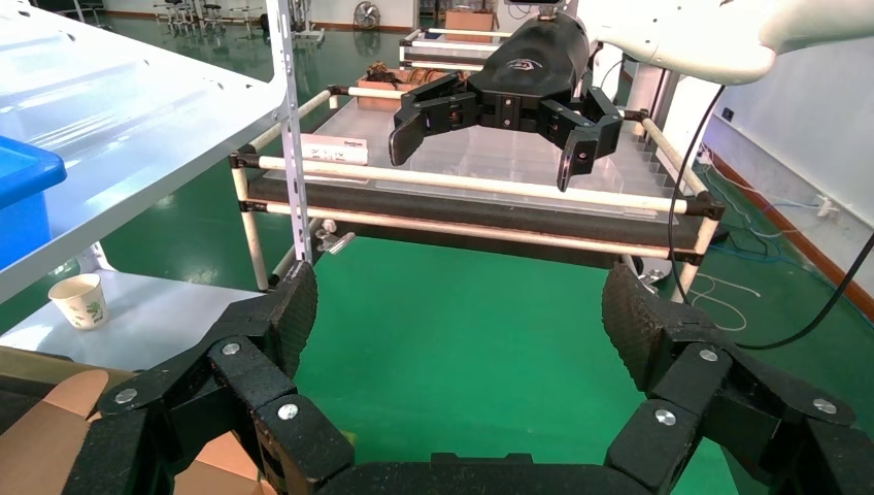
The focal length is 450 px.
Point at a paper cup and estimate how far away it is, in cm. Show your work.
Position in the image: (77, 300)
Opposite edges: (70, 277), (88, 329)
Apparent span = sqrt((88 - 70)^2 + (329 - 277)^2) = 55 px
Actual span ≈ 9.9 cm
Depth = focal length * actual span / apparent span = 450 * 9.9 / 55 = 81.0 cm
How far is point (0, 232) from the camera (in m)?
0.28
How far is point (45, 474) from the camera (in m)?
0.39
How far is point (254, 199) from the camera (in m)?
1.07
